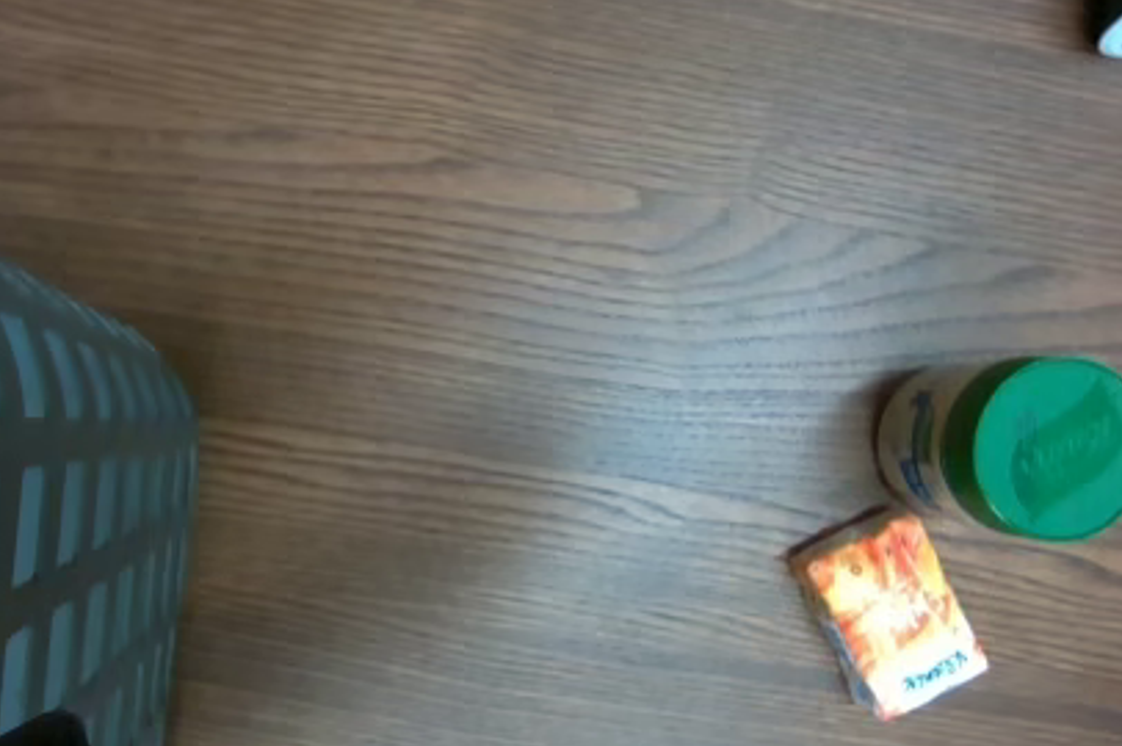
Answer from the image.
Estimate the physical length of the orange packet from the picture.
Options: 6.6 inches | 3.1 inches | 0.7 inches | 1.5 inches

3.1 inches

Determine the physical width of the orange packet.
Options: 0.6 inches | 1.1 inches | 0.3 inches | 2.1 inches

2.1 inches

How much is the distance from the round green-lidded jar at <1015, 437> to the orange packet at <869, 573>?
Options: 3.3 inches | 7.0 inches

3.3 inches

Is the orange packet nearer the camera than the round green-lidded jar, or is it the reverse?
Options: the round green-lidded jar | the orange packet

the round green-lidded jar

